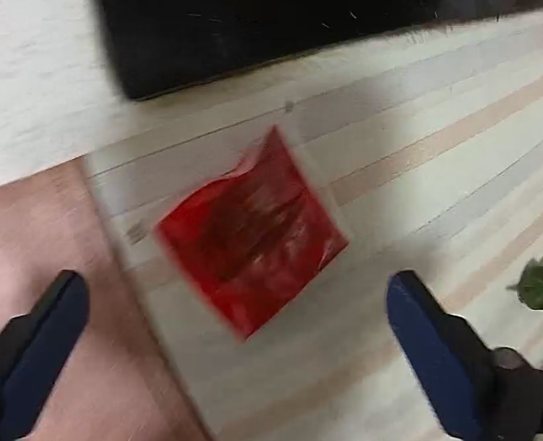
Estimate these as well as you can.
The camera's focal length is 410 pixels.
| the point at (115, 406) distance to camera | 13.2 cm |
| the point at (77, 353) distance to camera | 12.7 cm |
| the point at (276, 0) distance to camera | 14.2 cm |
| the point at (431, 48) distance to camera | 17.0 cm |
